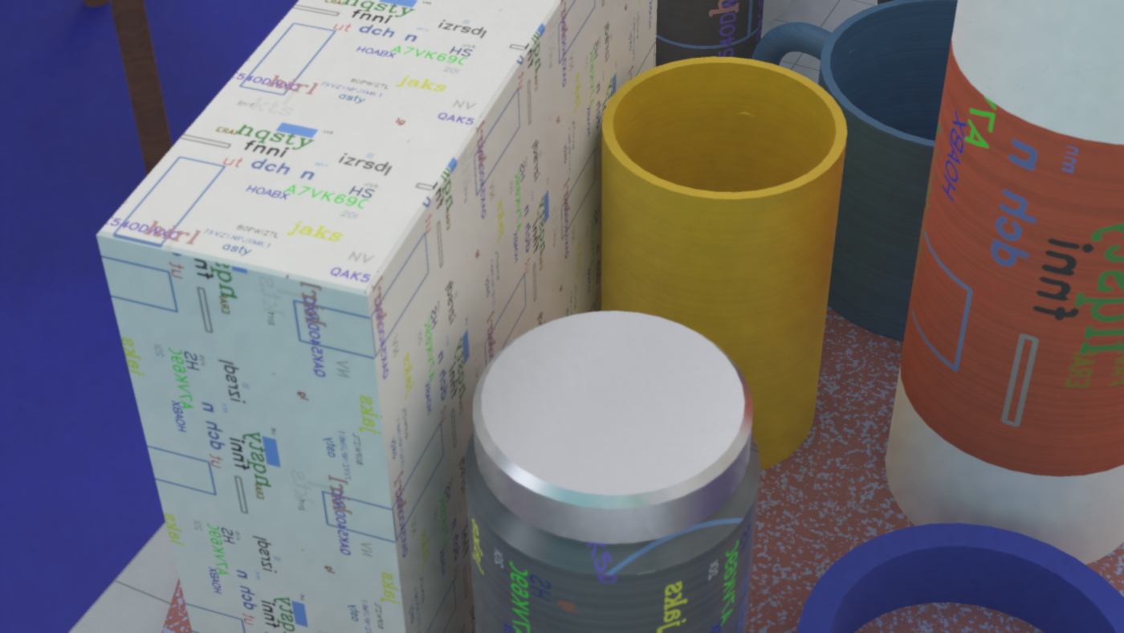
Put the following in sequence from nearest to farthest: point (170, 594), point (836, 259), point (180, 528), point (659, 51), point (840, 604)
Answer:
point (180, 528) → point (840, 604) → point (170, 594) → point (836, 259) → point (659, 51)

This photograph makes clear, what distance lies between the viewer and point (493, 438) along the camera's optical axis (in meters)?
0.38

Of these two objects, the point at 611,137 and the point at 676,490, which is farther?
the point at 611,137

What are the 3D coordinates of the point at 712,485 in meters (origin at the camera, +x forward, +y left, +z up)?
(0.373, -0.032, -0.036)

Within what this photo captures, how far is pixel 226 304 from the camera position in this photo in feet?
1.20

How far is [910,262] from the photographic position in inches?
21.77

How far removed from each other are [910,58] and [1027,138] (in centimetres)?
19.2

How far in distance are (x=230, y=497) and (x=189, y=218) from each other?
7.5cm

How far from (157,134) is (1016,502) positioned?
120.3cm

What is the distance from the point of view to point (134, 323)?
0.38 meters

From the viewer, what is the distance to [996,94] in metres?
0.41

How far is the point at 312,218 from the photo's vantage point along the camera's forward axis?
0.37 meters

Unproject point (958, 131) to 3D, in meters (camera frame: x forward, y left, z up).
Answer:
(0.433, -0.098, 0.046)

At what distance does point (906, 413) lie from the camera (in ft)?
1.65

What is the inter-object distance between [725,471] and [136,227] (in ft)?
0.44

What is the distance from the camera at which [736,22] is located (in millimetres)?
628

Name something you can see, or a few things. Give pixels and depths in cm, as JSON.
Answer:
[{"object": "jar", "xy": [612, 481], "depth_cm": 36.9}]
